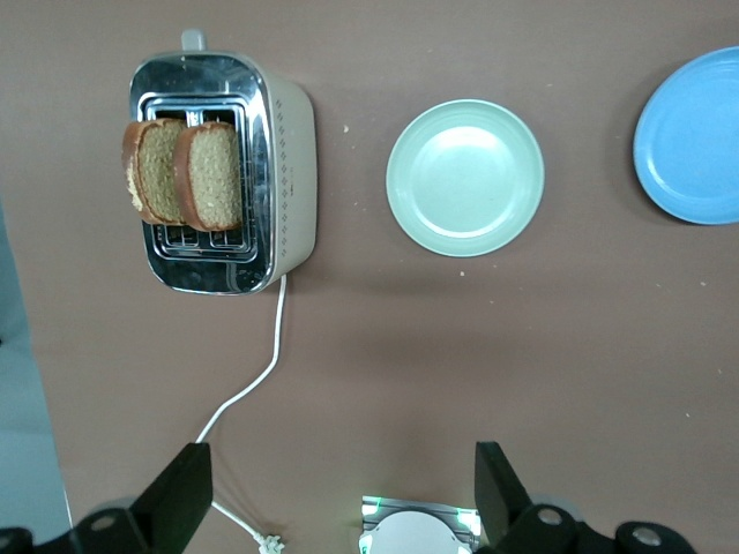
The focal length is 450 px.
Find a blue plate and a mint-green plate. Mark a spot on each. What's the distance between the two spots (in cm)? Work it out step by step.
Blue plate: at (686, 141), depth ~ 53.9 cm
Mint-green plate: at (465, 166), depth ~ 59.0 cm
Offset in the image plane ~ 25.9 cm
Depth offset = 59.0 - 53.9 = 5.1 cm
Total distance = sqrt(offset in the image plane**2 + depth offset**2) = sqrt(25.9**2 + 5.1**2) = 26.4 cm
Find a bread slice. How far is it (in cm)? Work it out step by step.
Position in the image: (150, 141)
Edge pixels: (152, 223), (155, 120)
Span in pixels = sqrt((155 - 152)**2 + (223 - 120)**2) = 103 px
Actual span ~ 10.1 cm
Depth = focal length * actual span / span in pixels = 450 * 10.1 / 103 = 44.1 cm
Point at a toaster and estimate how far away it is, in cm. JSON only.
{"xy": [196, 85], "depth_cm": 44.1}
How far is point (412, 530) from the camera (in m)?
0.701
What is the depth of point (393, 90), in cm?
58.8
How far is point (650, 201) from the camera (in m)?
0.571
